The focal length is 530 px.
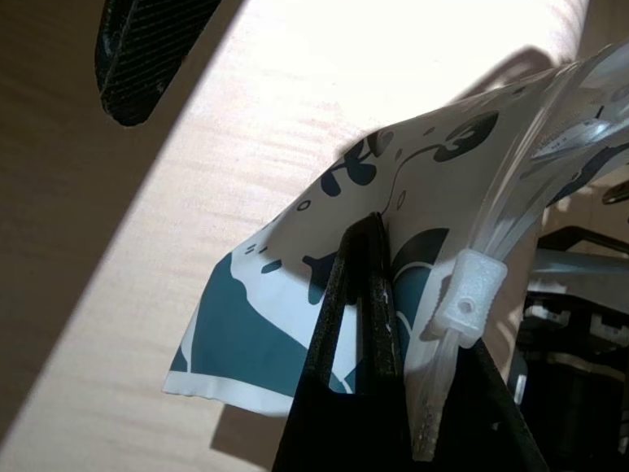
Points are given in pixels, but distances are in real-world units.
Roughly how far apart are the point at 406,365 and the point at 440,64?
26.6cm

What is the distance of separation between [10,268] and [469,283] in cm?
24.4

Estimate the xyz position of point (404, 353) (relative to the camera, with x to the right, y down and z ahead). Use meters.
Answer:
(0.015, 0.019, 0.084)

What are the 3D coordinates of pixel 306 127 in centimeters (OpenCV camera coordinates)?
(-0.4, -5.9, 29.1)

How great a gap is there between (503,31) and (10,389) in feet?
1.079

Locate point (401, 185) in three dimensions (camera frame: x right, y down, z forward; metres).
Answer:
(0.020, -0.011, 0.119)

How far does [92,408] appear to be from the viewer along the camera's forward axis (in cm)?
23.3

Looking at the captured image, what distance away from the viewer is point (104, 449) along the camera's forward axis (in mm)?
227

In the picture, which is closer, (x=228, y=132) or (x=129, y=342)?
(x=129, y=342)

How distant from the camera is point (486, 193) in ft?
0.299

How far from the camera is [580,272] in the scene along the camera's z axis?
81.3 cm

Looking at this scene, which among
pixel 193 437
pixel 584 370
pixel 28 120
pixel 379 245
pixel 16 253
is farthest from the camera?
pixel 584 370

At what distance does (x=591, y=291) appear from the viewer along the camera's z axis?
80.3 centimetres

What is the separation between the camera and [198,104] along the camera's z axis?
29.5cm

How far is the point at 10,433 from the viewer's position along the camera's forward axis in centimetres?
22.8

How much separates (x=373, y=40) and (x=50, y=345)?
0.783 feet

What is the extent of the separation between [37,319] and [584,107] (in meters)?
0.243

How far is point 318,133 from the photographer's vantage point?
0.951ft

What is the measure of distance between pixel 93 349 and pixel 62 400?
25mm

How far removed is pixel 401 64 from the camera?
0.310 metres

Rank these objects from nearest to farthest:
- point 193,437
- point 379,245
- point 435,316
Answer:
1. point 435,316
2. point 379,245
3. point 193,437

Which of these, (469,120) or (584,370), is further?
(584,370)

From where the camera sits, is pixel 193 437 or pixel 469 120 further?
pixel 193 437
